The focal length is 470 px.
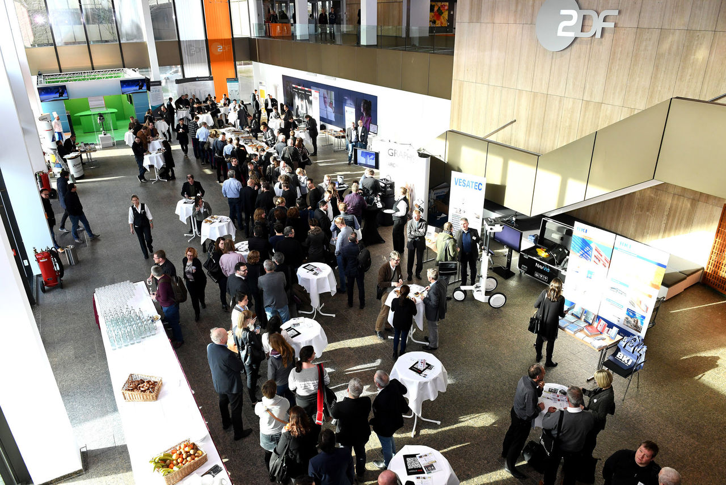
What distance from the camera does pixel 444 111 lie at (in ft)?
42.3

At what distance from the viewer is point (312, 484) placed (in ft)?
14.5

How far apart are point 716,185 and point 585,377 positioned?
319 centimetres

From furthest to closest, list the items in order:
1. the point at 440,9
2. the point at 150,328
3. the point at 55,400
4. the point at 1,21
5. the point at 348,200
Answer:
the point at 440,9 → the point at 1,21 → the point at 348,200 → the point at 150,328 → the point at 55,400

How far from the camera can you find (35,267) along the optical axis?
948 centimetres

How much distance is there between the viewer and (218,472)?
434 centimetres

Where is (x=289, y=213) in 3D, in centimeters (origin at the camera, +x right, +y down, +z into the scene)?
(-136, -53, 878)

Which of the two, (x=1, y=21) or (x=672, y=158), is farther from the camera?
(x=1, y=21)

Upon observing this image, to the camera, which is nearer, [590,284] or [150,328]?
[150,328]

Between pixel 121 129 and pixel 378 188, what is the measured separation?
59.9ft

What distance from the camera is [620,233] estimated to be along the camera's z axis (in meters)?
9.85

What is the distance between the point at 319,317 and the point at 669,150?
606 centimetres

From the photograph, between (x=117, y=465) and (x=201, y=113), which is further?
(x=201, y=113)

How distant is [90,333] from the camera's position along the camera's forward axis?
7852 millimetres

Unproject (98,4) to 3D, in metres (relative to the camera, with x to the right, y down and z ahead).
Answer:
(-12.80, -11.49, 22.89)

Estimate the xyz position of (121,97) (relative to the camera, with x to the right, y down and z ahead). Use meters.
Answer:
(-12.89, -7.71, 25.27)

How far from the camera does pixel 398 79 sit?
569 inches

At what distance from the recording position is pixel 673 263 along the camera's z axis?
913 cm

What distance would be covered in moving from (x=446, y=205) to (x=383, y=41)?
20.2 ft

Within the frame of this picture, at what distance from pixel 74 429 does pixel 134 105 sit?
67.0 ft

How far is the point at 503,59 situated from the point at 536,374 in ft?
25.8

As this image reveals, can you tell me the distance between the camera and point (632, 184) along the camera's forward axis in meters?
7.77

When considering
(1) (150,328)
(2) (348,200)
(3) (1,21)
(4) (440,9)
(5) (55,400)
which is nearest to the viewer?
(5) (55,400)
